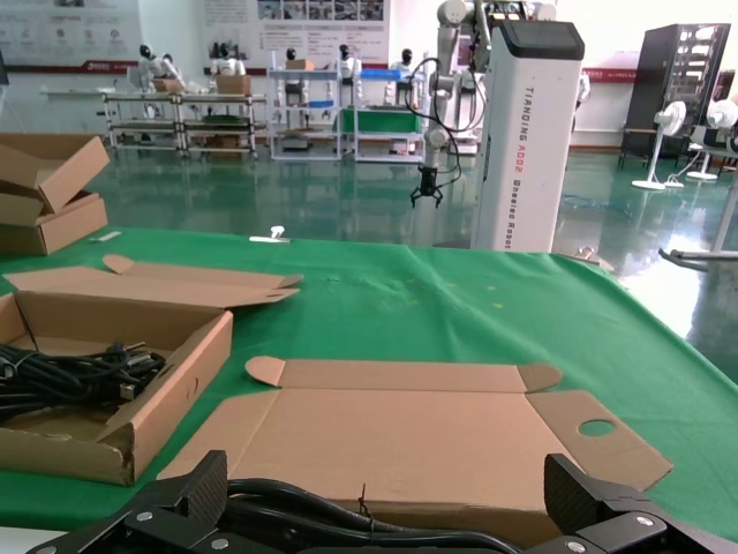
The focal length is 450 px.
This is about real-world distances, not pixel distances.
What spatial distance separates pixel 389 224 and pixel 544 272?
216.6 cm

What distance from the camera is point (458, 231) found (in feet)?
9.231

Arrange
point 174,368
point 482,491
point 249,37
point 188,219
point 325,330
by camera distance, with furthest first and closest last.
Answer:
1. point 249,37
2. point 188,219
3. point 325,330
4. point 174,368
5. point 482,491

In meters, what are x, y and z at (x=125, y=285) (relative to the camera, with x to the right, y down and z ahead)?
(-0.290, 0.008, 0.529)

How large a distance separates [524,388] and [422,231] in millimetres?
2390

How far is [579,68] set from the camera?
1.445 meters

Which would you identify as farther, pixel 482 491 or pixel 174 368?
pixel 174 368

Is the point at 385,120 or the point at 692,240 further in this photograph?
the point at 385,120

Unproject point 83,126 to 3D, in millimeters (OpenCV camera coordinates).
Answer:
(-2855, -1511, 4439)

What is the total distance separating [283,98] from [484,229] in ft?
10.706

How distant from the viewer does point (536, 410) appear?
398mm

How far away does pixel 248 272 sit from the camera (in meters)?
0.674

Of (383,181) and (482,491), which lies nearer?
(482,491)

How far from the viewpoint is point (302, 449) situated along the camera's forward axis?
12.93 inches

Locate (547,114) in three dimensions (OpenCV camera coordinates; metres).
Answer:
(0.580, -0.539, 1.480)

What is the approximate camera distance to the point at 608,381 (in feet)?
1.540

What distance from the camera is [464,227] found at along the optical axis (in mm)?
2869

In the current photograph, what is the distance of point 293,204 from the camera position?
10.306ft

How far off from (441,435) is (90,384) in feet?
0.934

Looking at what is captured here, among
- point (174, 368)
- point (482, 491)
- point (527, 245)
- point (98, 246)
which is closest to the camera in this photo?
point (482, 491)

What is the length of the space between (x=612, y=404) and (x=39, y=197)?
2.648 feet

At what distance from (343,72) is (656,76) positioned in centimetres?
295.6

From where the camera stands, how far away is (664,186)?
3.867 m
